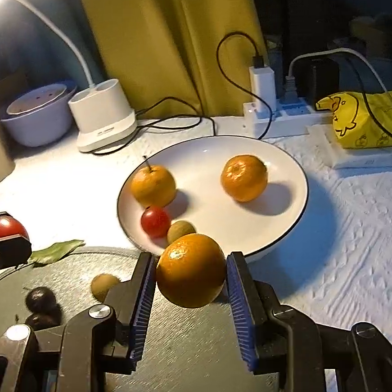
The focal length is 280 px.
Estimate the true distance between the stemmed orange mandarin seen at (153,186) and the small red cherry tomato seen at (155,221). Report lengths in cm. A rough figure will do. Around 4 cm.
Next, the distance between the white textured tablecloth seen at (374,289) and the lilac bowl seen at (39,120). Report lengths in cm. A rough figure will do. Around 48 cm.
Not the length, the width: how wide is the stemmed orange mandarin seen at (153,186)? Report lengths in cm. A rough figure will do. Around 4 cm.
